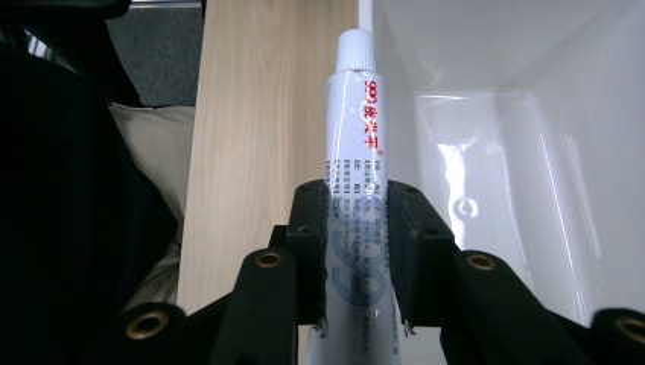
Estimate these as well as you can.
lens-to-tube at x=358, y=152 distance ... 0.102 metres
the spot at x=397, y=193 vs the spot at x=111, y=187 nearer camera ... the spot at x=397, y=193
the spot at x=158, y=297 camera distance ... 0.361 metres
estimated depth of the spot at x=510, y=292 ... 0.059 metres
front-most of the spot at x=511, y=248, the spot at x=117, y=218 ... the spot at x=511, y=248
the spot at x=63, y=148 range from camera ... 0.320 metres
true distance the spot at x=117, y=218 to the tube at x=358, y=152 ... 0.329 metres
